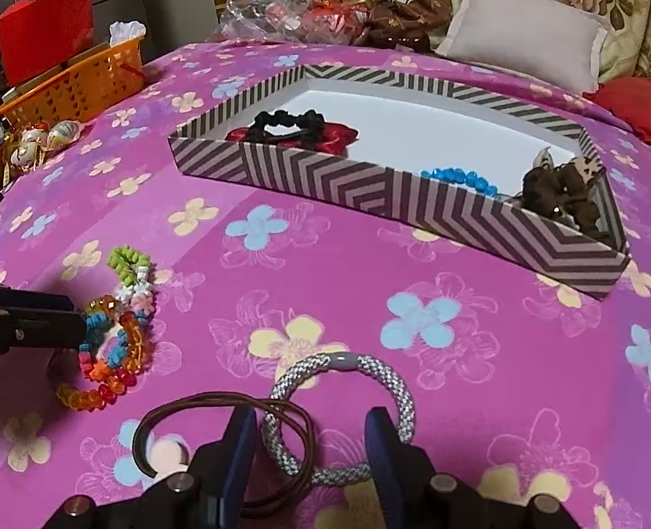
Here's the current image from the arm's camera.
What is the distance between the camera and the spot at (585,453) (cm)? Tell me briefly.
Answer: Along the camera's viewing axis, the spot at (585,453) is 10.6 cm out.
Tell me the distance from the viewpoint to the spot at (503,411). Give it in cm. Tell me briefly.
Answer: The distance from the camera to the spot at (503,411) is 12.6 cm.
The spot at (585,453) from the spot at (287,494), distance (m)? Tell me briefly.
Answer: The distance separating the spot at (585,453) and the spot at (287,494) is roughly 0.129 m.
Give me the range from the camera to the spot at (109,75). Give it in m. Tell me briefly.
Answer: The spot at (109,75) has a depth from the camera of 0.512 m.
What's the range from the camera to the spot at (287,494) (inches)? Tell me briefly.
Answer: The spot at (287,494) is at a depth of 4.1 in.
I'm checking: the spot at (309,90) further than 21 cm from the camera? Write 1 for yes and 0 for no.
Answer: 1
